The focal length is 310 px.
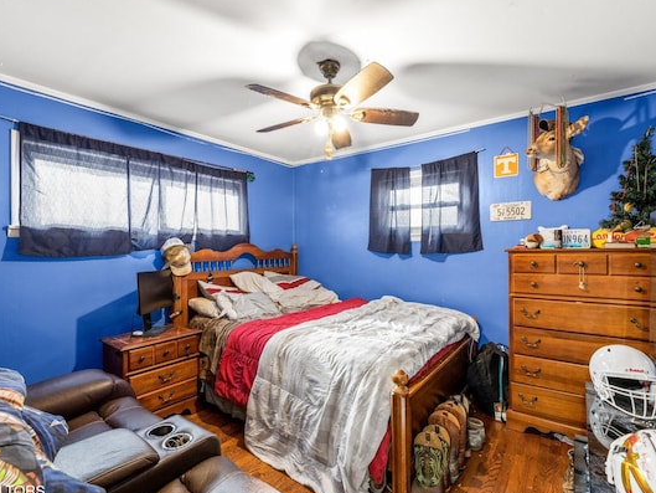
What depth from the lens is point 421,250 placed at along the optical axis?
3.42m

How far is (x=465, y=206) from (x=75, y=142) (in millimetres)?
3484

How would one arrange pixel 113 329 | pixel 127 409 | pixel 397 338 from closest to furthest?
1. pixel 127 409
2. pixel 397 338
3. pixel 113 329

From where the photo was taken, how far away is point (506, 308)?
2.92m

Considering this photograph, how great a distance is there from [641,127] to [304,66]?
2.60m

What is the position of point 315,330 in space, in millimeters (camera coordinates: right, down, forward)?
(-92, 645, 2390)

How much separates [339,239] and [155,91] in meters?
2.47

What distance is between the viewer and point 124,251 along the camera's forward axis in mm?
2784

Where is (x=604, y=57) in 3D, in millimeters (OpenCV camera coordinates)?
(1780, -1211, 2016)

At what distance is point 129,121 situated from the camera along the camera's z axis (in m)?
2.86

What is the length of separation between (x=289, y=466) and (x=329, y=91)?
2392mm

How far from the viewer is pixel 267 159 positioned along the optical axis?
414cm

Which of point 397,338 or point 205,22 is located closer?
point 205,22

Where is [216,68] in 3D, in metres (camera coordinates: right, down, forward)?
(-0.75, -1.20, 2.14)

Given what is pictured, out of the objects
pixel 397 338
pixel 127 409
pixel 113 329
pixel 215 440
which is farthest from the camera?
pixel 113 329

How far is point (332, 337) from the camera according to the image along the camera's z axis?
226 centimetres

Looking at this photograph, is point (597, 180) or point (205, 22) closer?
point (205, 22)

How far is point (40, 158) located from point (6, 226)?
54 cm

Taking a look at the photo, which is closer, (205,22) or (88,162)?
(205,22)

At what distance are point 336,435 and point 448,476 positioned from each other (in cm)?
73

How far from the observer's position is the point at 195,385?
2.65m

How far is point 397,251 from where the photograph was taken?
3.58m

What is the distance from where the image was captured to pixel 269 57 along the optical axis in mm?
1994
